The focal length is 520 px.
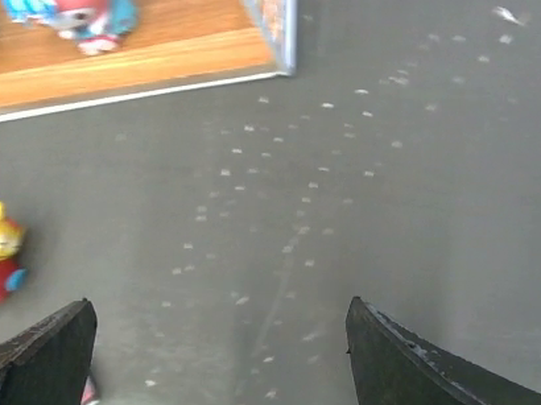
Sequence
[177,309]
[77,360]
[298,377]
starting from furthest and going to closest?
1. [177,309]
2. [298,377]
3. [77,360]

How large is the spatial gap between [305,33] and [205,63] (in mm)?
50

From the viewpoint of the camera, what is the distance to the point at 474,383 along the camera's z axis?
89 millimetres

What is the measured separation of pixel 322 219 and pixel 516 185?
0.250 ft

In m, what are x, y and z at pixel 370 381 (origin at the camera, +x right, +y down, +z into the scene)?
(0.024, 0.044, 0.126)

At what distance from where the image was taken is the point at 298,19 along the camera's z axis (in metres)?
0.256

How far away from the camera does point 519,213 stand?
20.4 cm

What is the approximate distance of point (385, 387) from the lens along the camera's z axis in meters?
0.113

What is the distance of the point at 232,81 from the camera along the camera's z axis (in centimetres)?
25.5

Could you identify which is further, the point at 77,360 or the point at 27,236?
the point at 27,236

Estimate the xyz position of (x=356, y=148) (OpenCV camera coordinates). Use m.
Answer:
(0.037, -0.023, 0.230)

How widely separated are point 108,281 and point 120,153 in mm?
67

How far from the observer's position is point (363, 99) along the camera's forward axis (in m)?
0.235

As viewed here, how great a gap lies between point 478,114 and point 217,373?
154 millimetres

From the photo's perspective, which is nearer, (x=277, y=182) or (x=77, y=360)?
(x=77, y=360)

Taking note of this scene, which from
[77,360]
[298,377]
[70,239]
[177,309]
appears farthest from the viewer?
[70,239]

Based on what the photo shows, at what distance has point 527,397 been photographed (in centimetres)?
8.3

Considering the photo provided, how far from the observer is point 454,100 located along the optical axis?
0.224m

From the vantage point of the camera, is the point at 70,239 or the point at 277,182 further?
the point at 70,239

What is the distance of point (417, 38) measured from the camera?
236 mm

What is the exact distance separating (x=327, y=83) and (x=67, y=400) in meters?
0.177

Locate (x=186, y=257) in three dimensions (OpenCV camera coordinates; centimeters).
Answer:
(-3.9, 2.6, 23.8)
